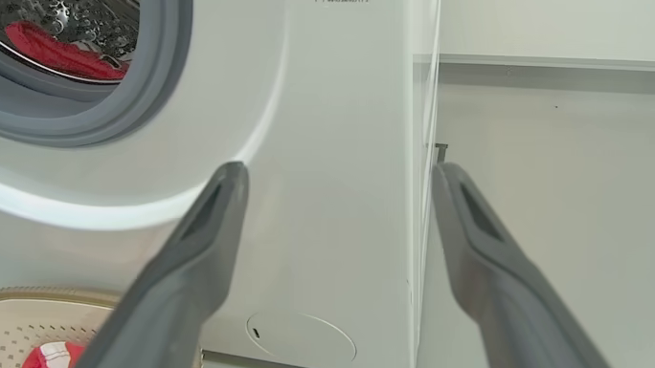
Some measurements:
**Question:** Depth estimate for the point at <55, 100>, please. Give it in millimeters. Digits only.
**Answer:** 386

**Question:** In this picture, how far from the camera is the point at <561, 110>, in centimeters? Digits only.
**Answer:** 82.3

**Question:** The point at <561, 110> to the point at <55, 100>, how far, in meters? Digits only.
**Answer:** 0.780

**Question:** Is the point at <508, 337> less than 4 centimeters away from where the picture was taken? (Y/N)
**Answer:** N

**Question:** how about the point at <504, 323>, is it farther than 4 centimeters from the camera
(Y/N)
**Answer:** Y

